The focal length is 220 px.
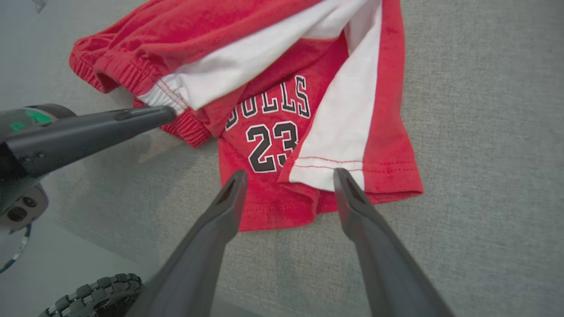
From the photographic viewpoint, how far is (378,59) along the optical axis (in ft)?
0.400

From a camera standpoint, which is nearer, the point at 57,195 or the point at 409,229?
the point at 409,229

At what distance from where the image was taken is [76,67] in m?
0.175

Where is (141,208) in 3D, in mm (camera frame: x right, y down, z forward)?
(-122, 45, 188)

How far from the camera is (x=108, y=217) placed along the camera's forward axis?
0.662 ft

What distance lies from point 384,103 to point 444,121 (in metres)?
0.043

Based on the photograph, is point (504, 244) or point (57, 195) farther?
point (57, 195)

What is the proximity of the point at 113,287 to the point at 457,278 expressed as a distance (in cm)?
22.5

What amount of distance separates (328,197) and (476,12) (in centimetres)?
16.8

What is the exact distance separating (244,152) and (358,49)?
0.091 meters

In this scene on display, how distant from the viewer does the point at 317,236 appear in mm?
136

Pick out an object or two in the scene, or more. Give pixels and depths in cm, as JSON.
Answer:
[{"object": "garment", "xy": [272, 127], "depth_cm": 13.3}]

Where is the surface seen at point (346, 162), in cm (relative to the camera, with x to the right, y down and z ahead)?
(3.6, 0.3, 11.9)

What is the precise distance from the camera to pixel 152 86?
12.9 cm

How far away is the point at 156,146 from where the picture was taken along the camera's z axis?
19.4cm

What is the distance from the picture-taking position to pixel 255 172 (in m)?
0.140

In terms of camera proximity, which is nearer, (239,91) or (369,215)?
(369,215)

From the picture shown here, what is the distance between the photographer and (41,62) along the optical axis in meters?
0.347
